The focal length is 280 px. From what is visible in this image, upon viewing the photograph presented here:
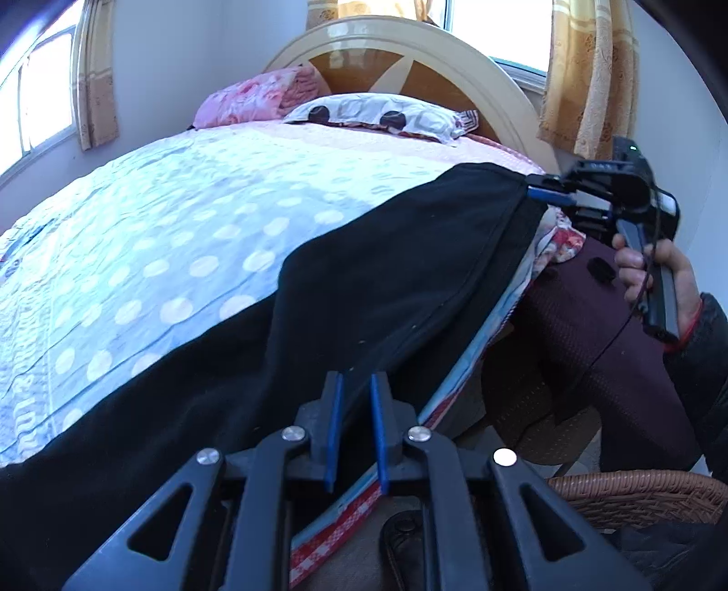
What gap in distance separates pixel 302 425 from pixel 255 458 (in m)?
0.021

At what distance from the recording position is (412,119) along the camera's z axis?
62.4 cm

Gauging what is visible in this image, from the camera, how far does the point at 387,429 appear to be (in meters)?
0.078

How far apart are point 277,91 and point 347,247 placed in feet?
3.585

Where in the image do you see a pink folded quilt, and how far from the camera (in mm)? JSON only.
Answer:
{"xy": [255, 98], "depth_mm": 840}

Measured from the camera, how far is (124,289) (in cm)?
20.3

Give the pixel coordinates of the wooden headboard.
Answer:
[410, 50]

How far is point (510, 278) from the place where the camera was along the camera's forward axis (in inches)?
8.23

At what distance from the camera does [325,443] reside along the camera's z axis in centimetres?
7.3

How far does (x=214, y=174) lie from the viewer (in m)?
0.413

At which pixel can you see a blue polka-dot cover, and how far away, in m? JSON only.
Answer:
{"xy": [159, 237], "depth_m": 0.265}

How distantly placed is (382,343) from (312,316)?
46 millimetres

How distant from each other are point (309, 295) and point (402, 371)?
7.5cm

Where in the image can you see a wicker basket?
(637, 496)

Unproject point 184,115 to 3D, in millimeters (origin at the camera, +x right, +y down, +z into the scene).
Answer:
(-1302, -1488, 1424)

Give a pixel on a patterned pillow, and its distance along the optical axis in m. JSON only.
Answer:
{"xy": [378, 114], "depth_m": 0.663}

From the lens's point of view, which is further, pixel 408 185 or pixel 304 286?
pixel 408 185

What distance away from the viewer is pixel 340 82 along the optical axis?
972mm

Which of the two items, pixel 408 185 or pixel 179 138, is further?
pixel 179 138

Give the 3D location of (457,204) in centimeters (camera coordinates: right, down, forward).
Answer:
(10.0, -10.5, 24.9)

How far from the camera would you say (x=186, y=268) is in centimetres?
22.5
